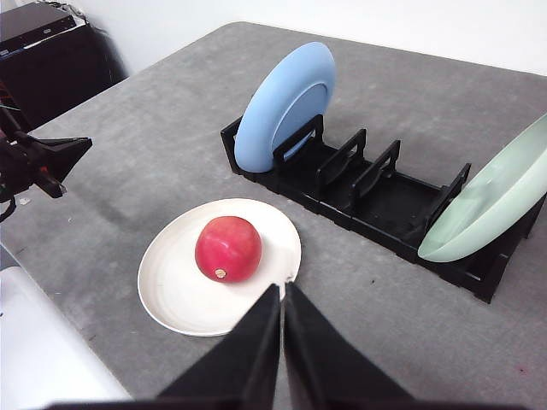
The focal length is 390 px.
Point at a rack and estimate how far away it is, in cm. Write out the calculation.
Position in the image: (374, 201)
Endpoints: (350, 230), (396, 140)
Apparent span = √((396 - 350)² + (230 - 140)²) = 101 px
Real span ≈ 13.2 cm
Depth = focal length × real span / apparent span = 390 × 13.2 / 101 = 51.0 cm
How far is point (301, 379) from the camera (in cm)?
8.9
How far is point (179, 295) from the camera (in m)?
0.468
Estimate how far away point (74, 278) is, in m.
0.520
